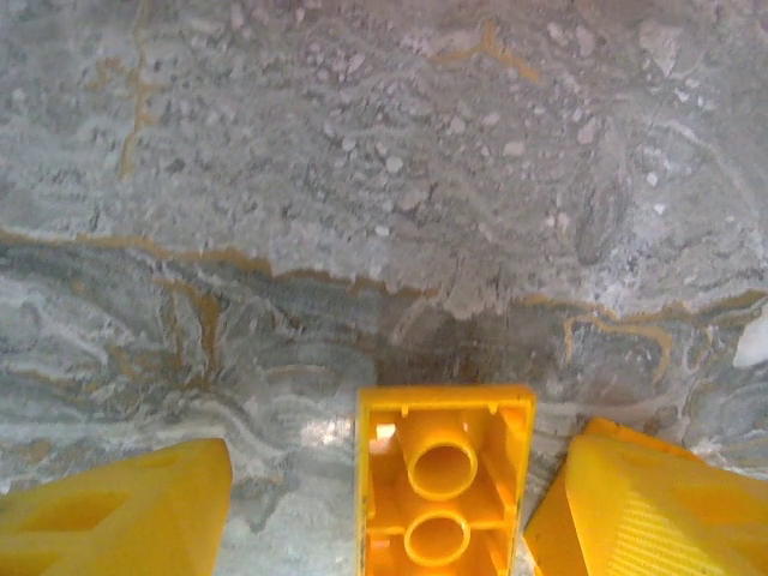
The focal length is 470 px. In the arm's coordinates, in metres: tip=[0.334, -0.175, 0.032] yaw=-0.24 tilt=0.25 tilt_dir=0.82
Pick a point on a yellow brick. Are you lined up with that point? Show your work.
Yellow brick: pixel (445, 480)
Spot straight below the gripper: (396, 465)
Gap right in the image ≈ 0.009 m
Gap up in the image ≈ -0.001 m
Image right, in the arm's axes = (cos(yaw), sin(yaw)) = (cos(-0.24), sin(-0.24)) = (0.971, -0.238)
Image up, in the arm's axes = (-sin(yaw), cos(yaw)) = (0.238, 0.971)
Move = gap right × image right + gap up × image up = 0.009 × (0.971, -0.238) + (-0.001) × (0.238, 0.971) = (0.009, -0.003) m
Goal = tip + move = (0.334, -0.175) + (0.009, -0.003) = (0.343, -0.178) m
Length of the move = √(0.009² + (-0.003)²) = 0.009 m
Lined up (within 0.02 m)? 0.009 < 0.02, so yes
